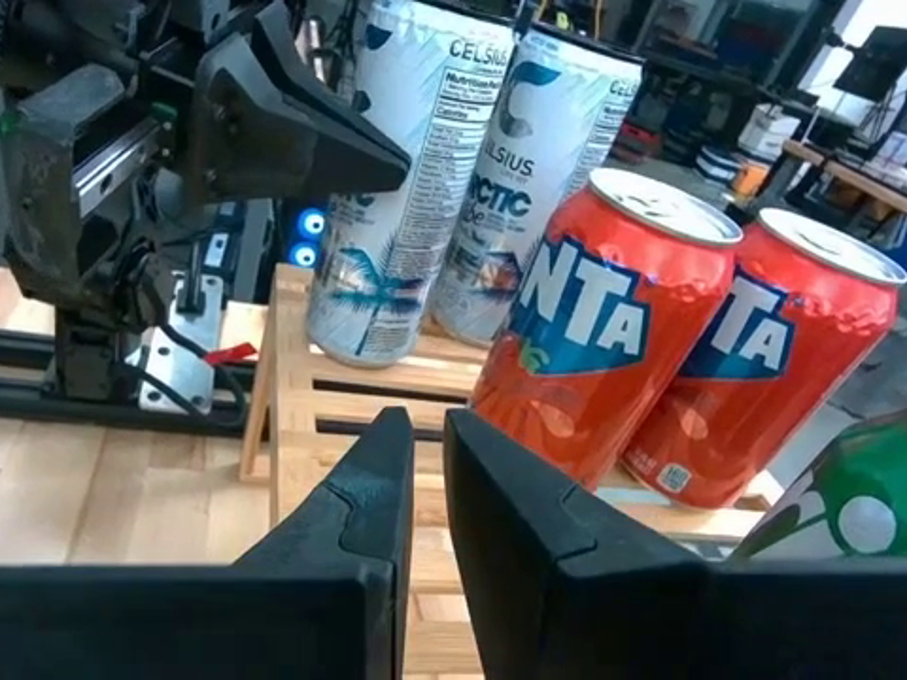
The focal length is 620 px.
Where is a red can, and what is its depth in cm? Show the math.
Pixel: (611, 350)
Edges: (530, 269), (676, 365)
Apparent size = sqrt((676 - 530)^2 + (365 - 269)^2) = 175 px
Actual size: about 6.0 cm
Distance = focal length * actual size / apparent size = 620 * 6.0 / 175 = 21.3 cm
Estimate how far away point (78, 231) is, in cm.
16.5
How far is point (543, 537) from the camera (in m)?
0.063
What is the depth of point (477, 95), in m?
0.222
